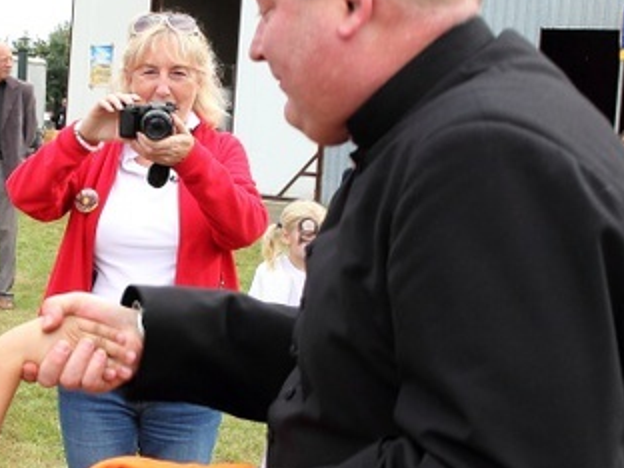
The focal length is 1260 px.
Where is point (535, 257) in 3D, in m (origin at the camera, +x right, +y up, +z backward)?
(0.24, -0.03, -1.42)

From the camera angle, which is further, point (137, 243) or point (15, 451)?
point (15, 451)

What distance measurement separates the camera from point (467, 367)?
55.2 inches

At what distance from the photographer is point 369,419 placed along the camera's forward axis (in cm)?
160

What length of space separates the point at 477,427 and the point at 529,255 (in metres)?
0.20

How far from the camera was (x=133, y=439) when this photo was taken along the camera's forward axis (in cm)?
370

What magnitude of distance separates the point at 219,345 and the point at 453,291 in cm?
85

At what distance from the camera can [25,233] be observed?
1554 centimetres

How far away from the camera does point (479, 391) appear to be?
1394mm

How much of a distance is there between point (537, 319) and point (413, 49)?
1.47 feet

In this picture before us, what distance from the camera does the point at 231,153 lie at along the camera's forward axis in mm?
3916

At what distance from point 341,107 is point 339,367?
0.36 metres

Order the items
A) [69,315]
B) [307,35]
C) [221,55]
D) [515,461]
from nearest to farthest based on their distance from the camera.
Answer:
[515,461] → [307,35] → [69,315] → [221,55]

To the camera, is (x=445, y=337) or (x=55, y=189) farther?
(x=55, y=189)

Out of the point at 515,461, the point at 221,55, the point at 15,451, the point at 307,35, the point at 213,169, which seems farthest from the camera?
the point at 221,55

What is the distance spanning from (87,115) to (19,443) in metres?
3.61

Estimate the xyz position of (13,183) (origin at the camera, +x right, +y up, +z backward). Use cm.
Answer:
(-93, 16, -385)

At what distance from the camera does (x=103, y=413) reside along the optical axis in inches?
143

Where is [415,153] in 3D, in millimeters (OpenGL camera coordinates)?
(121, 96, -1528)

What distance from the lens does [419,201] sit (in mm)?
1486

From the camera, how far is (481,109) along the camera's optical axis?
1522 millimetres

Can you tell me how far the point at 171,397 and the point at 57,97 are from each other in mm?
41198

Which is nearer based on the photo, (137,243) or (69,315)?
(69,315)
